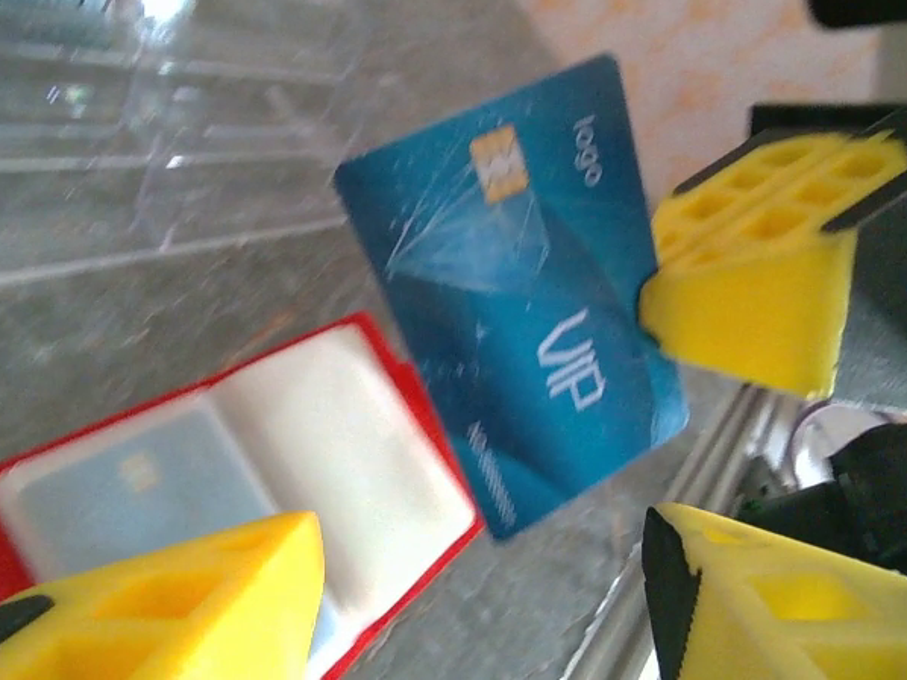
In photo terms, if a rope tied to the pale grey card near [109, 483] is pulled rightwards, does the pale grey card near [109, 483] move away from the centre or toward the centre?
toward the centre
A speaker who always confuses left and right asks for 'the left one' of the pale grey card near [109, 483] and the blue card near [519, 331] in this picture. Which do they actually want, the blue card near [519, 331] or the pale grey card near [109, 483]?
the blue card
